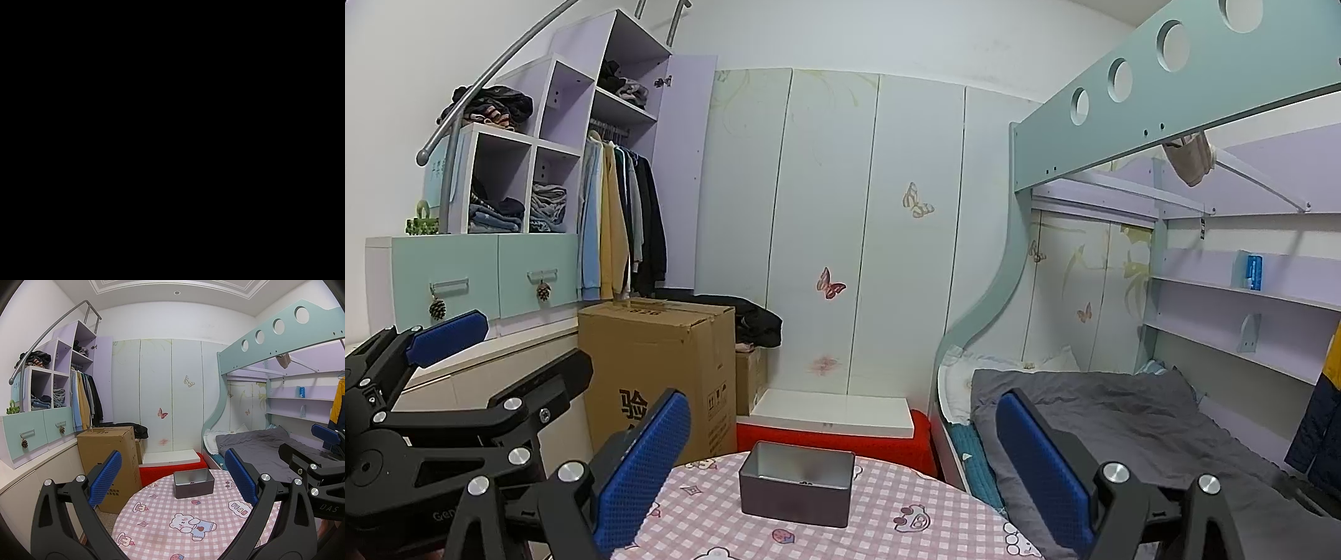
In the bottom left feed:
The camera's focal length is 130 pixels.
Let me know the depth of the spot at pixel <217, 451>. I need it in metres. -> Roughly 1.389 metres.
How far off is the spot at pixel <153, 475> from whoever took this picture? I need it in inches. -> Roughly 50.9 inches.
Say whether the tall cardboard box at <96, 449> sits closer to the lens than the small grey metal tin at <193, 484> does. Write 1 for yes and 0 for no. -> 0
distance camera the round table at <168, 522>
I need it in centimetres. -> Roughly 29.0 centimetres.
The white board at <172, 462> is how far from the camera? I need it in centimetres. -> Roughly 136.4 centimetres.
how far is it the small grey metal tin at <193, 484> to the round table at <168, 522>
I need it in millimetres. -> Roughly 163 millimetres.
